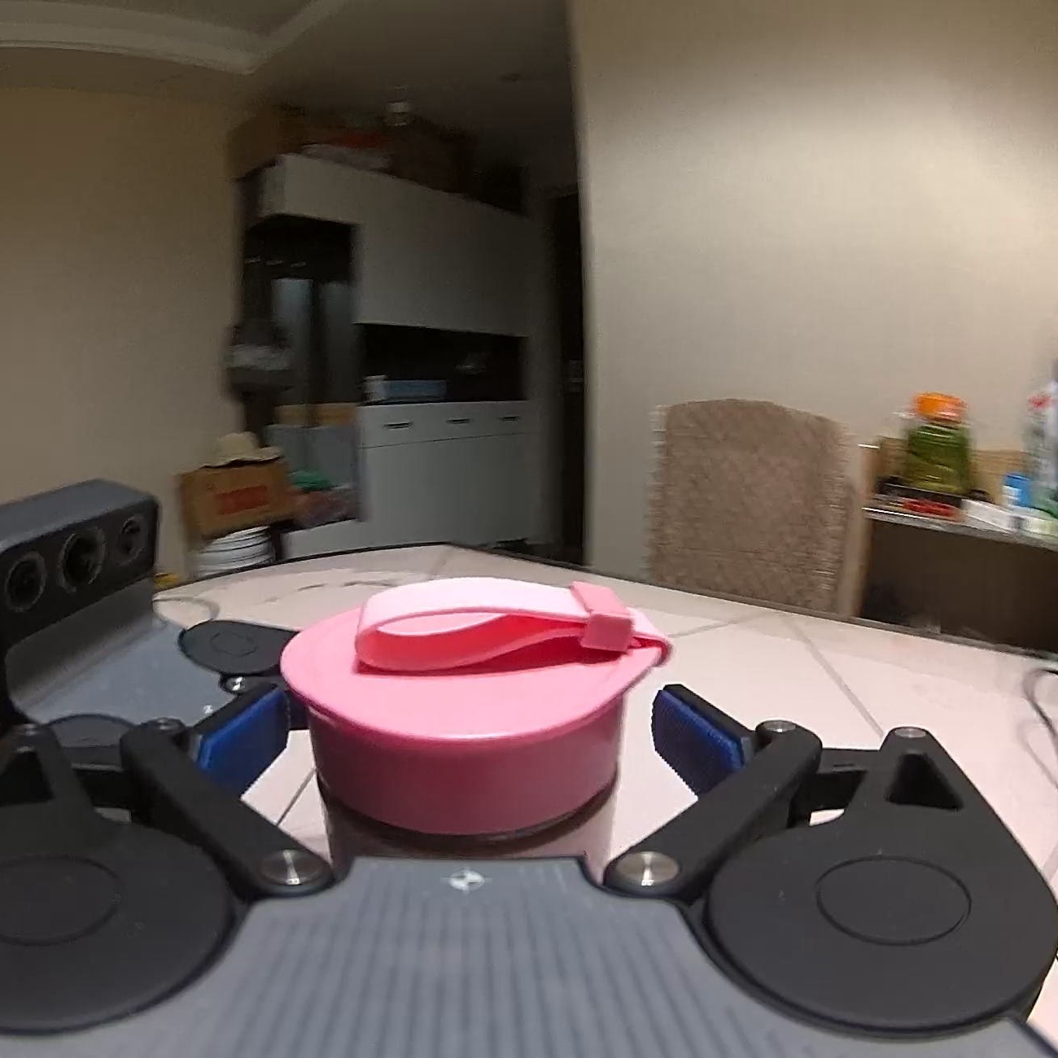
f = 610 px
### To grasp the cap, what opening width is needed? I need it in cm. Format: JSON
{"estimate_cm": 7.2}

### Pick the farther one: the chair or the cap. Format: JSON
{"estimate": "chair"}

